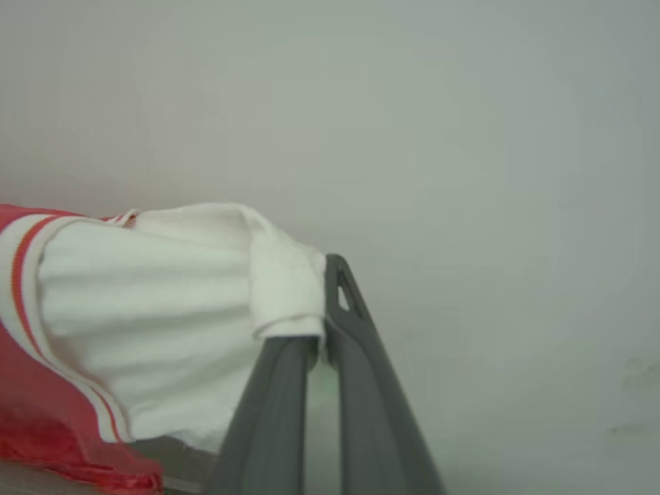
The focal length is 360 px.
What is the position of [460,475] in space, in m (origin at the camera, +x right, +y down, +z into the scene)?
(0.161, 0.281, 0.431)

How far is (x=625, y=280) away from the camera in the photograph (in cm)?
29.0

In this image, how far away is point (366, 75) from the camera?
219mm

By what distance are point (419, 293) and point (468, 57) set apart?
0.178 meters

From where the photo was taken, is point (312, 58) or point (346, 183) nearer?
point (312, 58)

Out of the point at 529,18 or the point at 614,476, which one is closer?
the point at 529,18

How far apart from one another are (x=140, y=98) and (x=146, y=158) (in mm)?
42

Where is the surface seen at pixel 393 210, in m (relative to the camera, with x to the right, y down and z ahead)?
(0.047, -0.028, 0.264)

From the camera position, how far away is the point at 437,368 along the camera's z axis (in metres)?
0.342

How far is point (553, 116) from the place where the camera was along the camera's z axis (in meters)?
0.228

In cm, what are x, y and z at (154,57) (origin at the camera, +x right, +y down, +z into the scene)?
(-11.2, -12.1, 21.5)

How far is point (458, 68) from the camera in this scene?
216mm

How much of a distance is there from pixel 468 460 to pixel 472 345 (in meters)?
0.186

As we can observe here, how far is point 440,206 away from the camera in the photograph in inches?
10.29

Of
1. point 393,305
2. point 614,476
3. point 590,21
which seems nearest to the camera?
point 590,21

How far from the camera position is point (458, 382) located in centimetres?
35.1

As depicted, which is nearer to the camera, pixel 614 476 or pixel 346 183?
pixel 346 183

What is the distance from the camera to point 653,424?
0.380 metres

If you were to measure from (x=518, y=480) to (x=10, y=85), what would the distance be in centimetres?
64.9

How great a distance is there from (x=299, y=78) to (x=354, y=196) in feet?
0.287

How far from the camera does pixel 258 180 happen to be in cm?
25.5

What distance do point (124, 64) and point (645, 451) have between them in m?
0.644

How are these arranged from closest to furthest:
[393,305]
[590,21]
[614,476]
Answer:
[590,21], [393,305], [614,476]
